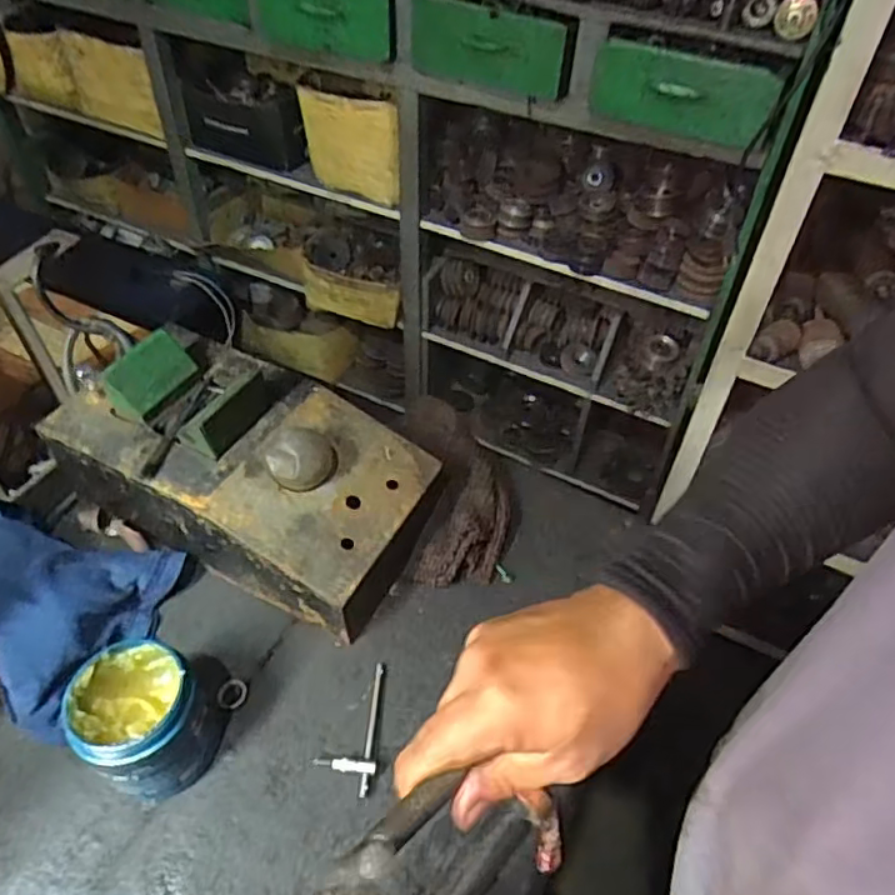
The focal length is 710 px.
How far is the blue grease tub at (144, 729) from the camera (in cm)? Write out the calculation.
Edge pixels: (84, 664), (201, 776)
Real size ≈ 12.7 cm
Size in pixels = sqrt((201 - 84)^2 + (776 - 664)^2) = 162 px
Depth = focal length * real size / size in pixels = 710 * 12.7 / 162 = 55.7 cm
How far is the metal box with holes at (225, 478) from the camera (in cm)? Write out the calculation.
Edge pixels: (71, 395), (397, 578)
Real size ≈ 36.4 cm
Size in pixels = sqrt((397 - 71)^2 + (578 - 395)^2) = 374 px
Depth = focal length * real size / size in pixels = 710 * 36.4 / 374 = 69.1 cm
